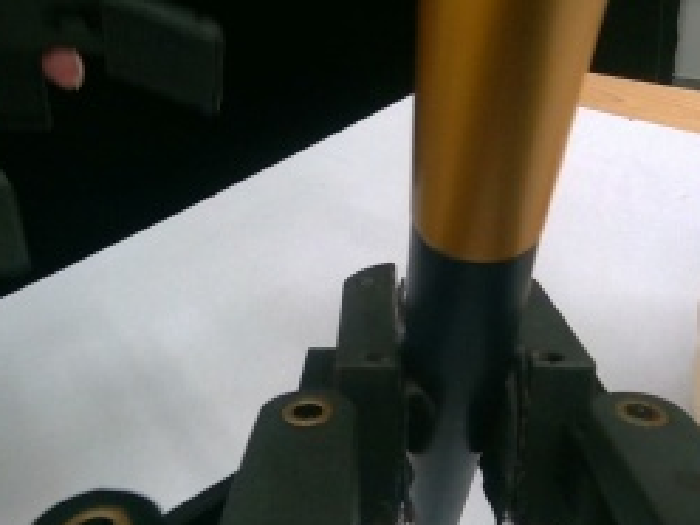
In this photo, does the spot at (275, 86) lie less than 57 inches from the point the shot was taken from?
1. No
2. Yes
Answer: 2.
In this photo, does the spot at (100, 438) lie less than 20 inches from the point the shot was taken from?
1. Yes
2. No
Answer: 1.
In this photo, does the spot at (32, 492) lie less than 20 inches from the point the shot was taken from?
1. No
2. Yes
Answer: 2.
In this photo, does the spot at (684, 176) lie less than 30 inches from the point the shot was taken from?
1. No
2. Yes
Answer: 2.
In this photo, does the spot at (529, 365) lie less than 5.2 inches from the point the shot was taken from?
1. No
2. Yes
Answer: 2.
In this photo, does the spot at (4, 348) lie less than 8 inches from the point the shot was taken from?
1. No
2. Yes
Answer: 1.
